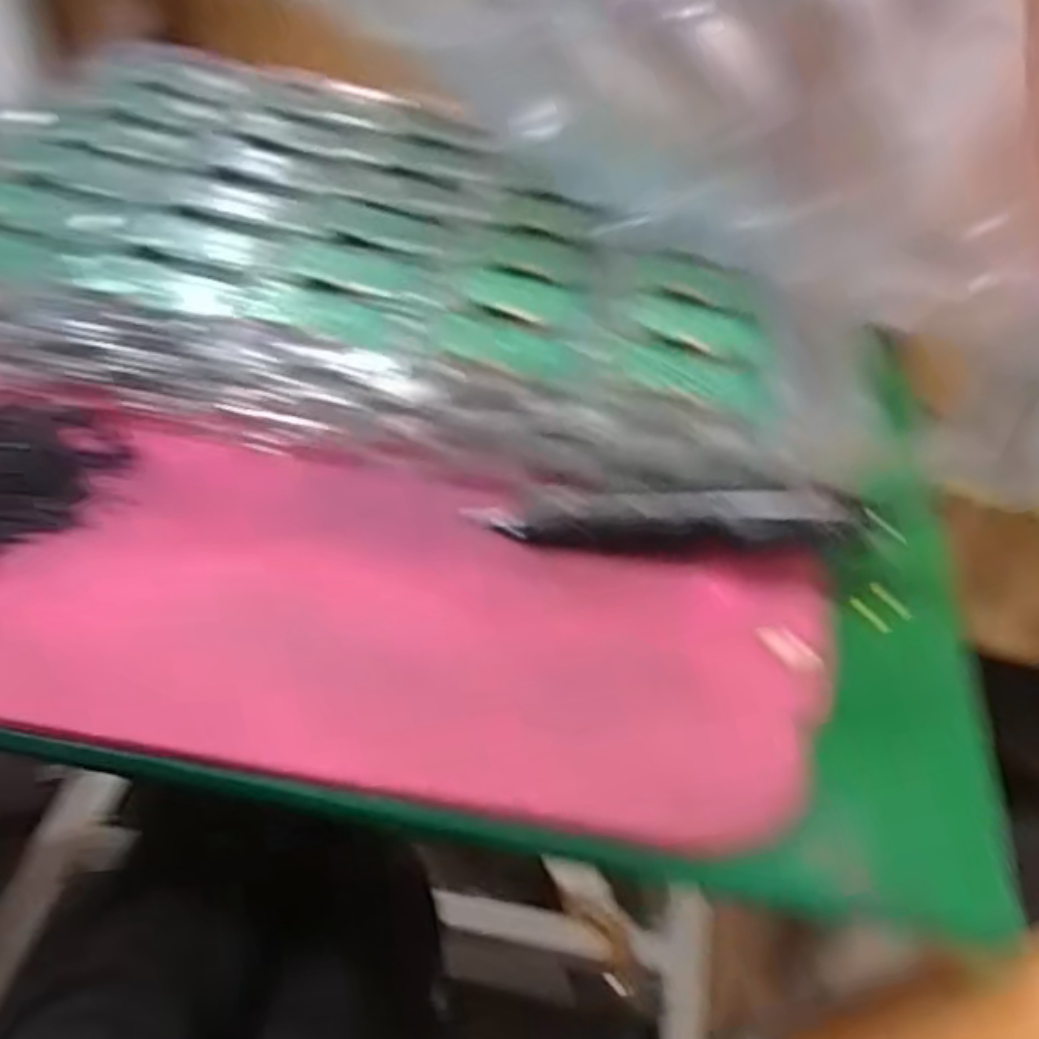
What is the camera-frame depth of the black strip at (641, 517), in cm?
60.4
